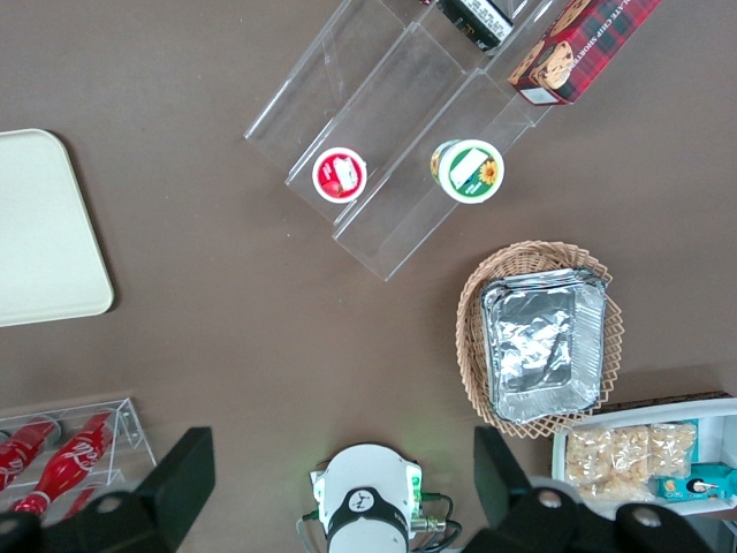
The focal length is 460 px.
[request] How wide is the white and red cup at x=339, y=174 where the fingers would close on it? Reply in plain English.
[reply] I'd put it at 50 mm.
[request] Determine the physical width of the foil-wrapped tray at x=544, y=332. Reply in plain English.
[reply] 153 mm or so.
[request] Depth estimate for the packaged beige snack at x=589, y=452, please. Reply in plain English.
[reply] The camera is 685 mm from the packaged beige snack at x=589, y=452.
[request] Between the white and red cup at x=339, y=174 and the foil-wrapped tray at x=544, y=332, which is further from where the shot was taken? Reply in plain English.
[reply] The foil-wrapped tray.
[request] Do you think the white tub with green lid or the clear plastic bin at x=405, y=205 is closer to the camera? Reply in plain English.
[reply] It's the white tub with green lid.
